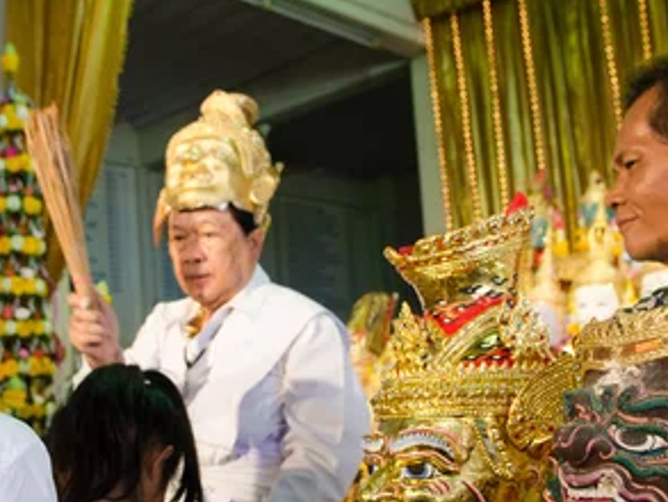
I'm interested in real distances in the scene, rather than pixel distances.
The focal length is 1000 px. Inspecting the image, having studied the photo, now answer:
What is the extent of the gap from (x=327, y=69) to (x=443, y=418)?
22.5 ft

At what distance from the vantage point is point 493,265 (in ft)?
4.16

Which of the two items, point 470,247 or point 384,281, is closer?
point 470,247

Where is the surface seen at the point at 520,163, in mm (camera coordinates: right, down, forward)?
(1268, -591, 7033)

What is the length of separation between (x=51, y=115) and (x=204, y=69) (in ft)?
16.5

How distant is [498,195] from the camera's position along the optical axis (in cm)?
712

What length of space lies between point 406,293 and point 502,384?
374 inches

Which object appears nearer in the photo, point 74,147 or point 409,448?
point 409,448

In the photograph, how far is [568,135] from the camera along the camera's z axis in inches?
272

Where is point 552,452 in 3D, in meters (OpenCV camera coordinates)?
(0.21, 0.19, 0.97)

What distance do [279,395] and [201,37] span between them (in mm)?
5228

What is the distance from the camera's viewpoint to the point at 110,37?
4203 mm

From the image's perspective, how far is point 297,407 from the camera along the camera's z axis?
7.63 ft

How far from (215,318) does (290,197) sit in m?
7.64

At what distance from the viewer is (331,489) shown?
223 cm

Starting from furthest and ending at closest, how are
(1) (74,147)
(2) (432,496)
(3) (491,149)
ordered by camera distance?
(3) (491,149)
(1) (74,147)
(2) (432,496)

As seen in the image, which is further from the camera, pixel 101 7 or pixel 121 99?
pixel 121 99

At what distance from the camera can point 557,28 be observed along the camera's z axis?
23.1 feet

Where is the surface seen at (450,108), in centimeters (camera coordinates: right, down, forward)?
(82, -101, 734)

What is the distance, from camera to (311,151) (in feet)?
32.7

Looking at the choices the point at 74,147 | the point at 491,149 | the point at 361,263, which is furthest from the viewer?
the point at 361,263

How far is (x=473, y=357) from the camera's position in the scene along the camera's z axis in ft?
3.93

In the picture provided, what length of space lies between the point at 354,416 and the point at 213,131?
0.81 meters
